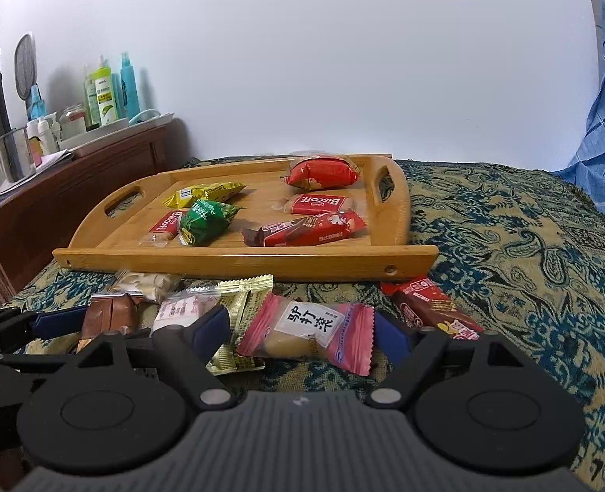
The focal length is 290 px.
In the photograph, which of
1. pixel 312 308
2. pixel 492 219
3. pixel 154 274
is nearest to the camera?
pixel 312 308

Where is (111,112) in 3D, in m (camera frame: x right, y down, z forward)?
(-0.450, -0.312, 0.526)

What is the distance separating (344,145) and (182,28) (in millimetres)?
483

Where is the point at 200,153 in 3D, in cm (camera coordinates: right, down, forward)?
(-25.1, -22.8, 66.5)

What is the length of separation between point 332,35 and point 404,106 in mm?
201

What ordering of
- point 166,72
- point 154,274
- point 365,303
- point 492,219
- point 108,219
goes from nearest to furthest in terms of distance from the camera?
point 365,303 < point 154,274 < point 492,219 < point 108,219 < point 166,72

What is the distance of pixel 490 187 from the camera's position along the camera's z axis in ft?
1.066

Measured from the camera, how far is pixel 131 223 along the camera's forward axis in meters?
0.318

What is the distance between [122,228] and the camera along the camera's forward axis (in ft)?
1.017

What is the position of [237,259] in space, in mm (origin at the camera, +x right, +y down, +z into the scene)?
(-44, 10, 197)

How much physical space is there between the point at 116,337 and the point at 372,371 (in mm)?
114

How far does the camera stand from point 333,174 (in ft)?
1.027

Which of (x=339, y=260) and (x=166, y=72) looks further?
(x=166, y=72)

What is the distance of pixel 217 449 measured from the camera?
0.041 meters

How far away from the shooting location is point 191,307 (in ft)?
0.540

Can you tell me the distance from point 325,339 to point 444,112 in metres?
0.535

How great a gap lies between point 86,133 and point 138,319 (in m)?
0.438

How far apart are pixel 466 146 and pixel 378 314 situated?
1.751 ft

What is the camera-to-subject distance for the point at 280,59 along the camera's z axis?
51.0 cm

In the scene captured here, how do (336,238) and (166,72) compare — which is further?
(166,72)

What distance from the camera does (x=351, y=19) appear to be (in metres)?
0.433

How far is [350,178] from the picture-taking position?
12.33 inches

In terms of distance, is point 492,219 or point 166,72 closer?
point 492,219
